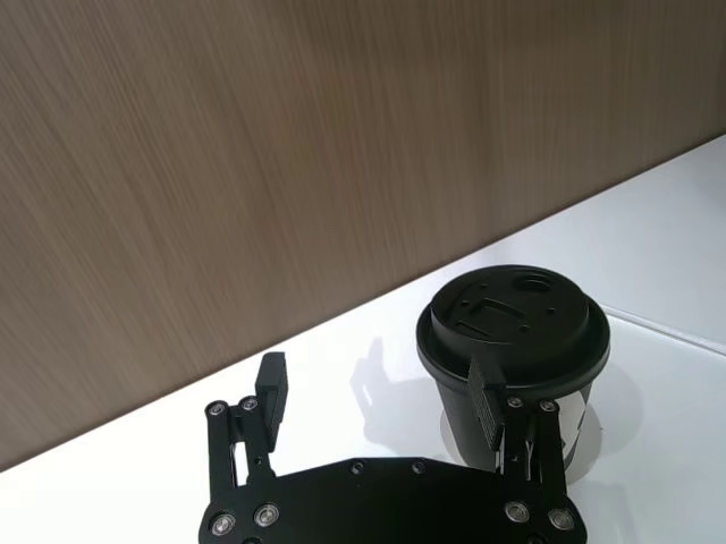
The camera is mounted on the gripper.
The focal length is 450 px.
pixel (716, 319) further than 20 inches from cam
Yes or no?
no
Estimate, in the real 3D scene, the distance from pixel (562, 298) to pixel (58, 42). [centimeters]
31.3 centimeters
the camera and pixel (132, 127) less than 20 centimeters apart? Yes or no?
no
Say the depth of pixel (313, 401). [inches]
13.3 inches
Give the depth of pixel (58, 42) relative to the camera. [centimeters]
25.9 centimeters
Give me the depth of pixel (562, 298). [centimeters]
20.7 centimeters
